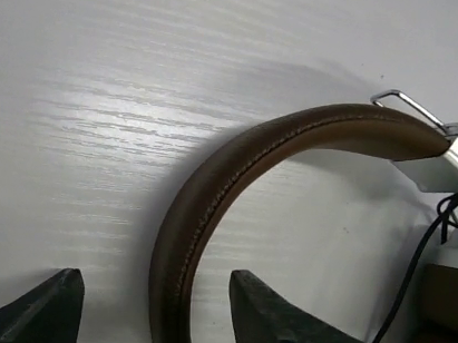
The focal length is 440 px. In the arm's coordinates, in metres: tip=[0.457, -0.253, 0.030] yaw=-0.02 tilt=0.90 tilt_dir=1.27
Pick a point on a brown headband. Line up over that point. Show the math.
Brown headband: at (179, 235)
Where the gripper would land: (154, 277)
Gap right in the picture ~ 0.005 m
Gap up in the picture ~ 0.014 m
Picture right, in the arm's axes = (cos(yaw), sin(yaw)) = (cos(-0.02), sin(-0.02)) = (1.000, -0.020)
Picture up, in the arm's axes = (-sin(yaw), cos(yaw)) = (0.020, 1.000)
Move = gap right * picture right + gap up * picture up = 0.005 * (1.000, -0.020) + 0.014 * (0.020, 1.000) = (0.005, 0.014) m
New position = tip + move = (0.457, -0.253) + (0.005, 0.014) = (0.462, -0.239) m
Distance to move = sqrt(0.005**2 + 0.014**2) = 0.015 m
Lined up already (within 0.02 m)? 0.015 < 0.02, so yes
